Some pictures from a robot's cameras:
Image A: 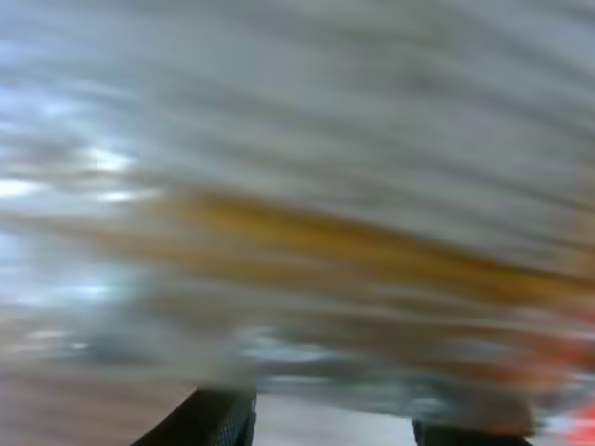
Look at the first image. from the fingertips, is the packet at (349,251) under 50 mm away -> yes
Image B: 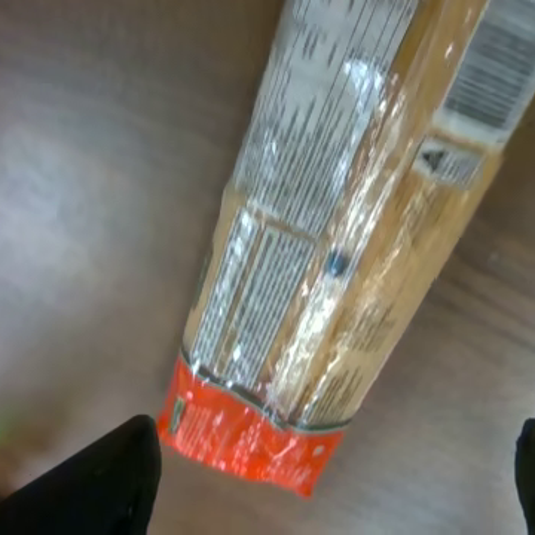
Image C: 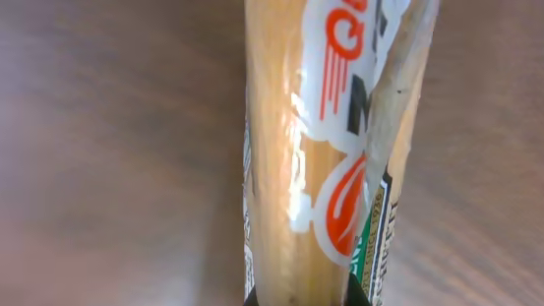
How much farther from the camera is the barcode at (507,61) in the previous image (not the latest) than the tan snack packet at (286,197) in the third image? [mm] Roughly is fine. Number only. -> 92
